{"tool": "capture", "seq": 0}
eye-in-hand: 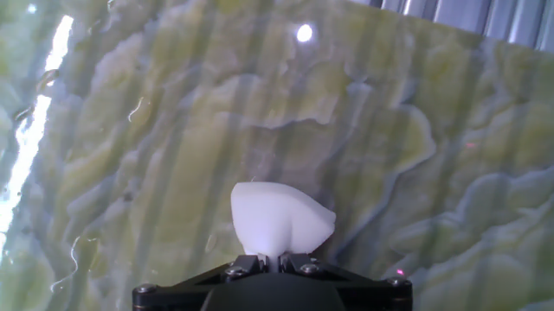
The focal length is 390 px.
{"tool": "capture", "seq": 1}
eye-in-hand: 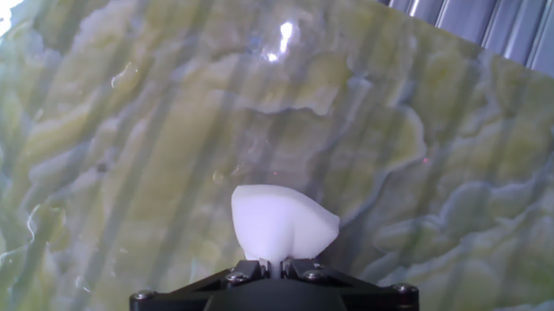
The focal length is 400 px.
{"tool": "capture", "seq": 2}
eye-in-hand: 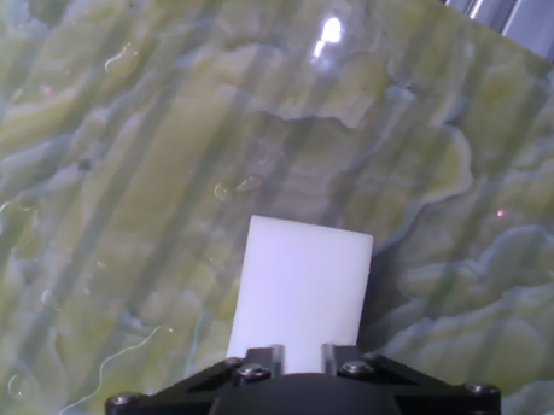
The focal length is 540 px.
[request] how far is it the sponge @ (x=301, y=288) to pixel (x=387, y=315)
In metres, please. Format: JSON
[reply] {"answer_m": 0.061}
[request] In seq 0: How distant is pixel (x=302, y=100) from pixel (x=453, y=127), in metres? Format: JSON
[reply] {"answer_m": 0.108}
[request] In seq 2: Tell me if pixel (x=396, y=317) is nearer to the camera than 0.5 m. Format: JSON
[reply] {"answer": true}
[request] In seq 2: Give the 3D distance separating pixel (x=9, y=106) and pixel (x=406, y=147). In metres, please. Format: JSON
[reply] {"answer_m": 0.225}
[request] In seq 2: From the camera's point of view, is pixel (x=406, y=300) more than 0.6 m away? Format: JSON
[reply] {"answer": false}
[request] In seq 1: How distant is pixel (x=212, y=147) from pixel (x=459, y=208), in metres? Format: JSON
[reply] {"answer_m": 0.178}
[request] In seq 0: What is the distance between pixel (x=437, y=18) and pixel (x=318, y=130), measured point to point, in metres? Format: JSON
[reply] {"answer_m": 0.117}
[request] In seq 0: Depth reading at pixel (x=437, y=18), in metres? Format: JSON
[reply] {"answer_m": 0.281}
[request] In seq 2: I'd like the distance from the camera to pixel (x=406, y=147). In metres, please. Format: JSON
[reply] {"answer_m": 0.314}
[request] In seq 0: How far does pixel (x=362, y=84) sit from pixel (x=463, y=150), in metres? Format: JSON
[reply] {"answer_m": 0.084}
